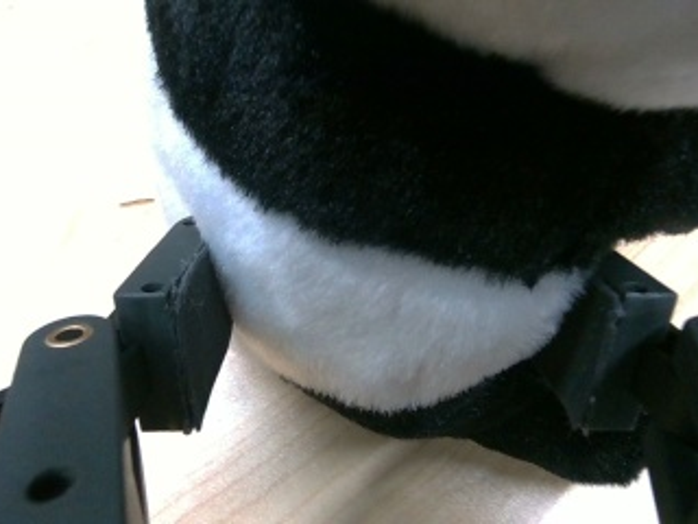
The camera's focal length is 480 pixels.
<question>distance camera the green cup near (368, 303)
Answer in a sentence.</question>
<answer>This image doesn't seem to have a green cup in it.</answer>
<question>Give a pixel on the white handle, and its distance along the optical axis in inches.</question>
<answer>I don't see the white handle anywhere in the frame.</answer>
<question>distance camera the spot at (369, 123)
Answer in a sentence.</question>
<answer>Its depth is about 2.9 in.</answer>
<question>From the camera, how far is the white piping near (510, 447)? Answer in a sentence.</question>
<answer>I don't see any white piping in this image.</answer>
